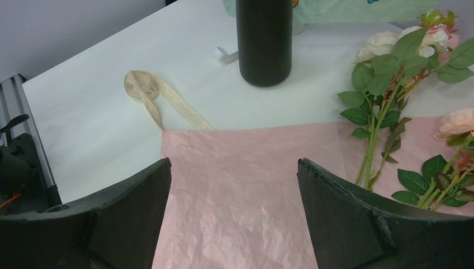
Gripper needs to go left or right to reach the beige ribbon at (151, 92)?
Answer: Left.
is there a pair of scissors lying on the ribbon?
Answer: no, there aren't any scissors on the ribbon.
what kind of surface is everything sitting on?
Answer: a white tabletop
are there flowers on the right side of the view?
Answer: yes, there are some flowers with green leaves on the right.
